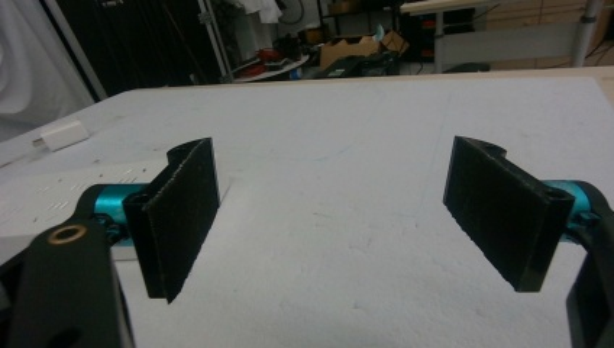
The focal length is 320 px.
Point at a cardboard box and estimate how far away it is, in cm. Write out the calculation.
Position in the image: (342, 47)
Opposite edges: (320, 57), (372, 40)
Size in the image = √((372 - 320)² + (57 - 40)²) = 55 px
Real size ≈ 42.3 cm
Depth = focal length × real size / size in the image = 320 × 42.3 / 55 = 246.1 cm
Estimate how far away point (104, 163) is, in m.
0.36
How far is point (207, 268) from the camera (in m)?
0.19
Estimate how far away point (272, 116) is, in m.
0.38
